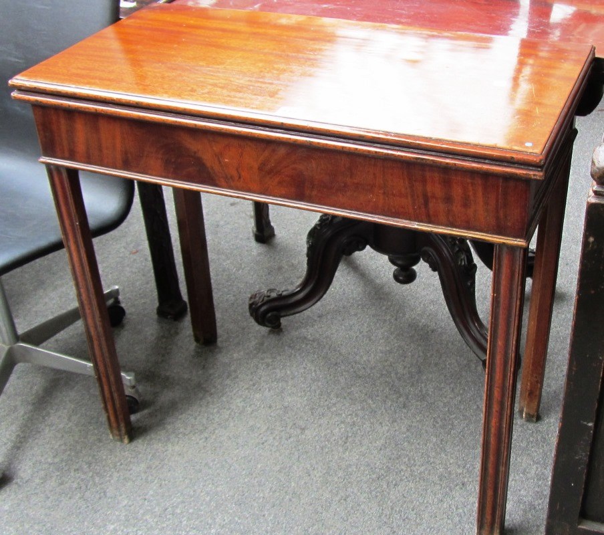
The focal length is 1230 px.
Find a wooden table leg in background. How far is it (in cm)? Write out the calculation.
Location: (542, 297)
Edge pixels: (526, 419), (572, 136)
Size in the image = √((572 - 526)² + (419 - 136)²) = 287 px
Physical size ≈ 52.9 cm
Depth = focal length × physical size / size in the image = 1230 × 52.9 / 287 = 226.7 cm
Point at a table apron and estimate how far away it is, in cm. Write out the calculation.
Location: (294, 174)
Edge pixels: (37, 126), (534, 215)
Size in the image = √((534 - 37)² + (215 - 126)²) = 505 px
Physical size ≈ 76.7 cm
Depth = focal length × physical size / size in the image = 1230 × 76.7 / 505 = 186.8 cm
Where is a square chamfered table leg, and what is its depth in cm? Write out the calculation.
Location: (90, 297)
Edge pixels: (60, 167), (124, 442)
Size in the image = √((124 - 60)² + (442 - 167)²) = 282 px
Physical size ≈ 50.3 cm
Depth = focal length × physical size / size in the image = 1230 × 50.3 / 282 = 219.4 cm
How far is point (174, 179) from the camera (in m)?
1.956
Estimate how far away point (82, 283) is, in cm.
217.0
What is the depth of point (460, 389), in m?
2.487
